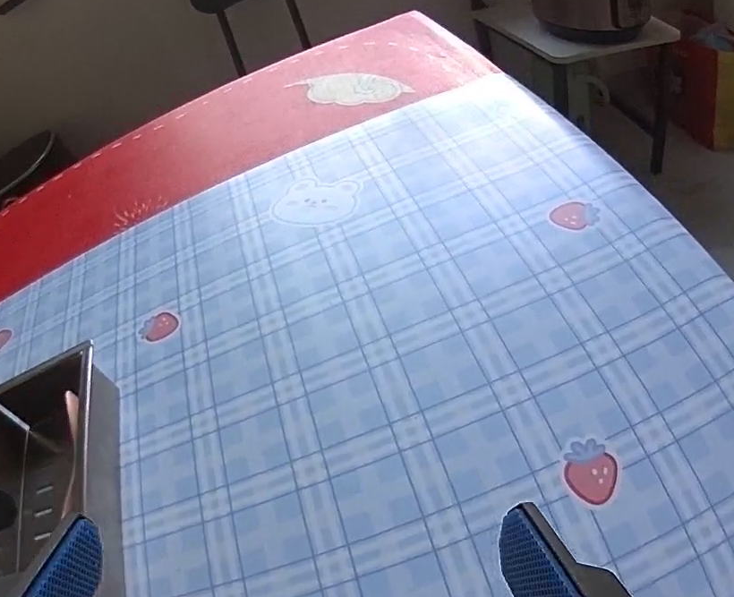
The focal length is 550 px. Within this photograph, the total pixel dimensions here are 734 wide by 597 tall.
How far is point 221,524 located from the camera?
24.0 cm

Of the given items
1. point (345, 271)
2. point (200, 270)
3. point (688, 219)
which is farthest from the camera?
point (688, 219)

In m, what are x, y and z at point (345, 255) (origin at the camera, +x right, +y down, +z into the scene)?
(-0.013, -0.026, 0.339)

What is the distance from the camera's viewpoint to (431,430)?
247 millimetres

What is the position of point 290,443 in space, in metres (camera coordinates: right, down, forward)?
(-0.037, 0.070, 0.261)

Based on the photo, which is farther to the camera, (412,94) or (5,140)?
(5,140)

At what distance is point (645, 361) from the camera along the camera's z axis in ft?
0.79

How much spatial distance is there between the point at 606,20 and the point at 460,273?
998 millimetres

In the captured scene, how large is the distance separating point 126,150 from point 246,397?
0.39m

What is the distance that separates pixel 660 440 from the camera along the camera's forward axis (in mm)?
214

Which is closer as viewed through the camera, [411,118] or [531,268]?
[531,268]

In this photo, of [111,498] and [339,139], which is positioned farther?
[339,139]

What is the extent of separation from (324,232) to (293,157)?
10.5 centimetres

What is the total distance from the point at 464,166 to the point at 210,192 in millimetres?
201

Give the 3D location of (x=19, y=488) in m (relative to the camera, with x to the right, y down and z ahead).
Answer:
(-0.215, 0.114, 0.280)

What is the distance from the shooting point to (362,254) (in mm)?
335

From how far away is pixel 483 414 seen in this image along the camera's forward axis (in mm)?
246

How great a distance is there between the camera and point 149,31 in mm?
1089

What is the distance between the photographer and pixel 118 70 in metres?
1.12

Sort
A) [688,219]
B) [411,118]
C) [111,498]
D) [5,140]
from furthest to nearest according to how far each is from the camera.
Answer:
[688,219] → [5,140] → [411,118] → [111,498]

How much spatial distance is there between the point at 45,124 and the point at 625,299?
131.2 cm

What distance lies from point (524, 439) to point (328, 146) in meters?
0.28

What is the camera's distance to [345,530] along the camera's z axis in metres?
0.23
